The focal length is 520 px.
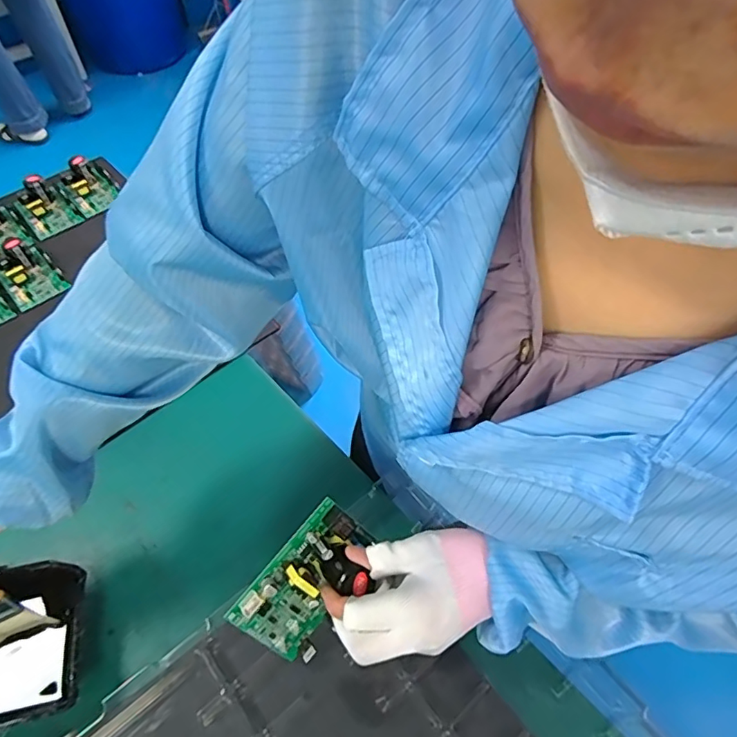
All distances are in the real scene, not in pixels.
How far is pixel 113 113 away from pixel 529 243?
2.211 m

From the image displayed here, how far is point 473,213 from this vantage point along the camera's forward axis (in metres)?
0.208

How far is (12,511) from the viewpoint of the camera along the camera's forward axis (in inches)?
14.10

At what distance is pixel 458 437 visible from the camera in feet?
0.840

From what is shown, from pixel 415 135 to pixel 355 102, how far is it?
3.3 cm

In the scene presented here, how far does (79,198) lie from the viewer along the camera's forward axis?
78.3 centimetres

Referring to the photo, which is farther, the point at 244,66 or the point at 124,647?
the point at 124,647

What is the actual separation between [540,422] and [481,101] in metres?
0.129

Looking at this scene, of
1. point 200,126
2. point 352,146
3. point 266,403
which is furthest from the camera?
point 266,403

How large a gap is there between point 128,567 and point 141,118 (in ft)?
6.580

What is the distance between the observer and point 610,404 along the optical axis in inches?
8.20

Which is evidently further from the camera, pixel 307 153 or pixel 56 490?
pixel 56 490

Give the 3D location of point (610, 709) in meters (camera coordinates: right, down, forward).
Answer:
(0.210, 0.296, 0.451)

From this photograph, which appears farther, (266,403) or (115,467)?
(266,403)

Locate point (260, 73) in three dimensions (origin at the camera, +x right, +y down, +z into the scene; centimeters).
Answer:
(-5.1, -13.9, 24.5)

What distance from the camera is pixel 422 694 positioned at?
17.82 inches

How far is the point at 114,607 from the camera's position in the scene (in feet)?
1.622

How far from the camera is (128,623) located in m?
0.488

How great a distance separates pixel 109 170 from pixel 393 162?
2.508 feet

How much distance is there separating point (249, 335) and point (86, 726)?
0.359m

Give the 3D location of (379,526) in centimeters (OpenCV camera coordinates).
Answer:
(1.1, 16.8, 55.2)

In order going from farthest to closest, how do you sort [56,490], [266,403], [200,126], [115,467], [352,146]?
1. [266,403]
2. [115,467]
3. [56,490]
4. [200,126]
5. [352,146]

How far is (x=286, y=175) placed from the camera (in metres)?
0.265
